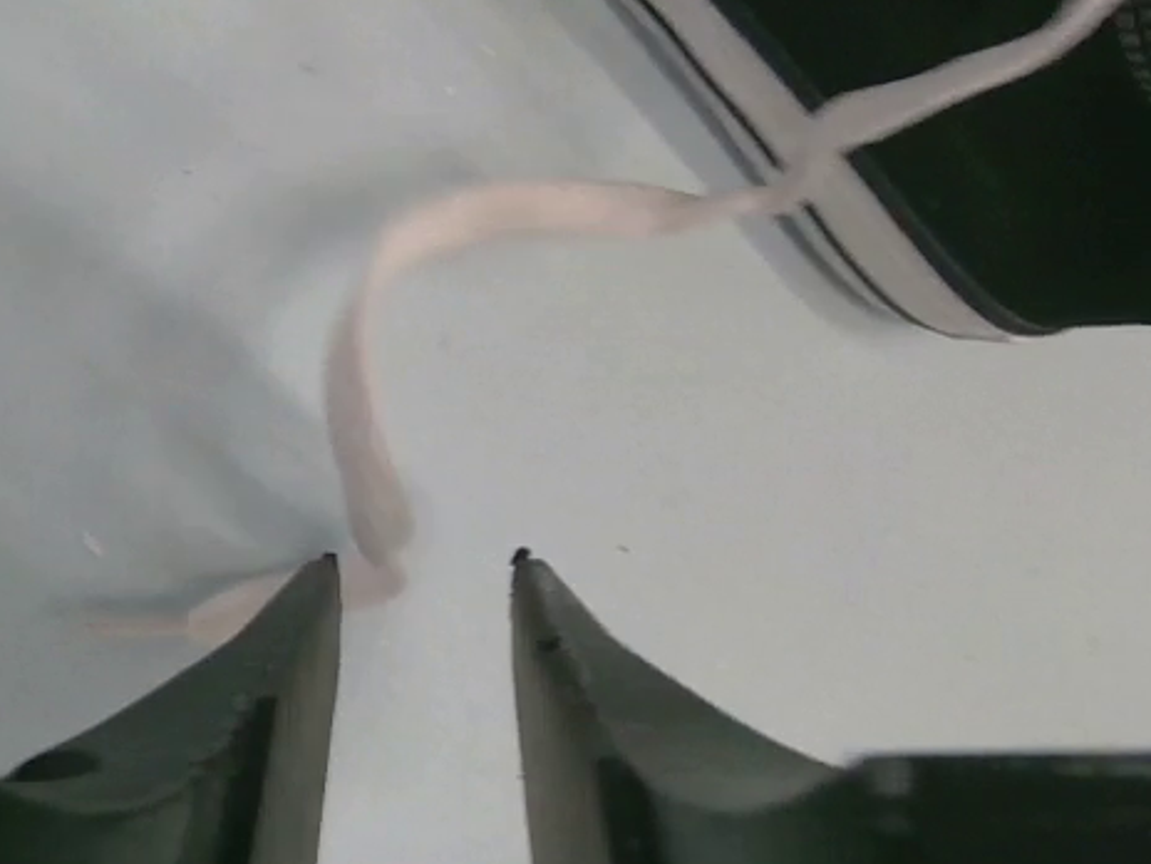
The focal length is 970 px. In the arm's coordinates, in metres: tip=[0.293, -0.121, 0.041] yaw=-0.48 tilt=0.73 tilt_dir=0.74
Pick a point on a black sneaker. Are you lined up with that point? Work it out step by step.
Black sneaker: at (1053, 204)
Where the gripper would land if lowered straight down: (375, 536)
Error right in the image ≈ 0.109 m
Error up in the image ≈ 0.058 m
Image right, in the arm's axes = (cos(yaw), sin(yaw)) = (cos(-0.48), sin(-0.48)) = (0.887, -0.462)
Image up, in the arm's axes = (-sin(yaw), cos(yaw)) = (0.462, 0.887)
Move = error right × image right + error up × image up = 0.109 × (0.887, -0.462) + 0.058 × (0.462, 0.887) = (0.123, 0.001) m
New position = tip + move = (0.293, -0.121) + (0.123, 0.001) = (0.416, -0.120) m
Length of the move = √(0.123² + 0.001²) = 0.123 m
Lined up (within 0.02 m)? 0.123 ≥ 0.02, so no
